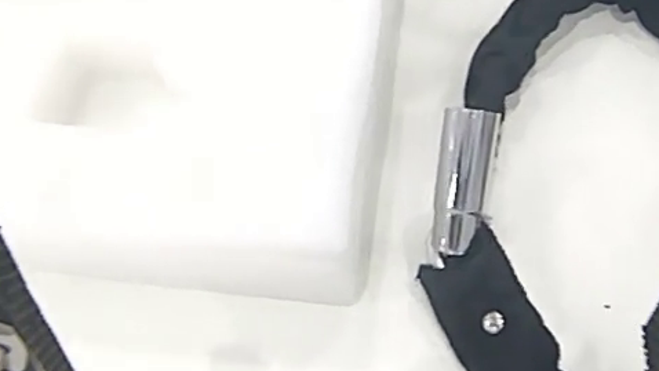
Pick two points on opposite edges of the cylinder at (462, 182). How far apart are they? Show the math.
Physical size: about 5.1 cm
Endpoints: (451, 256), (475, 109)
Size in the image = sqrt((475 - 451)^2 + (256 - 109)^2) = 149 px
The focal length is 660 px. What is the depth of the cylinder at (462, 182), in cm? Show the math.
Depth = focal length * physical size / size in the image = 660 * 5.1 / 149 = 22.6 cm
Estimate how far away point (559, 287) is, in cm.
23.4
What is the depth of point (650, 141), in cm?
26.1
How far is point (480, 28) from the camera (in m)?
0.295
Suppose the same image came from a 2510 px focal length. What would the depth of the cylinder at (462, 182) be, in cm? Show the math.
Depth = focal length * physical size / size in the image = 2510 * 5.1 / 149 = 85.9 cm
